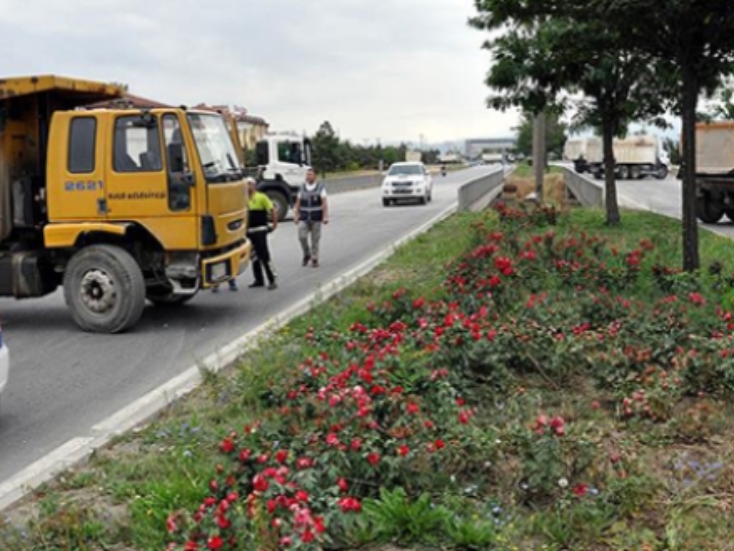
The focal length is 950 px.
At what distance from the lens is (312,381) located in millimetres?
6536

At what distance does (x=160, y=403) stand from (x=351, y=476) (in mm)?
2668

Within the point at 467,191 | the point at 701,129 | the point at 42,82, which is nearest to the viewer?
the point at 42,82

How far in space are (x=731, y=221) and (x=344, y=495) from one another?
21973mm

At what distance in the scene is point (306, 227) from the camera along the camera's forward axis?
15.9 meters

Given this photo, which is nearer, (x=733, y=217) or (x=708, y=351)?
(x=708, y=351)

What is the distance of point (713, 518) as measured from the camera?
4485 mm

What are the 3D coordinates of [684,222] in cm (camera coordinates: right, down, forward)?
(363, -60, 1116)

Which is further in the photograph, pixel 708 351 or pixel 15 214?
pixel 15 214

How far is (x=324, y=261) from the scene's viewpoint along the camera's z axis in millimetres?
17095

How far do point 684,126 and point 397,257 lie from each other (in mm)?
5540

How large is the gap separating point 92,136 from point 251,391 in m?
4.63

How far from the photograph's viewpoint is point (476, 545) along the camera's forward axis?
4.18 meters

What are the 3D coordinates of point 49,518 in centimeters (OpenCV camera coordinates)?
(-154, 118, 454)

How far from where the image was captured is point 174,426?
619 centimetres

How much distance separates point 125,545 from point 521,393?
306 cm

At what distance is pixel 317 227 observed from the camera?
15.9 m

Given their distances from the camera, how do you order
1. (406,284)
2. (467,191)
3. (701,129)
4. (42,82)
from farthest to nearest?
1. (467,191)
2. (701,129)
3. (406,284)
4. (42,82)

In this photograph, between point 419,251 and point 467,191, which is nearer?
point 419,251

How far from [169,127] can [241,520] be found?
676 centimetres

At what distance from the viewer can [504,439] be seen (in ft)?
17.0

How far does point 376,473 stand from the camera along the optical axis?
4.79 m

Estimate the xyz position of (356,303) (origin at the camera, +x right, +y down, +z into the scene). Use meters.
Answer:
(-0.12, 0.30, 10.46)
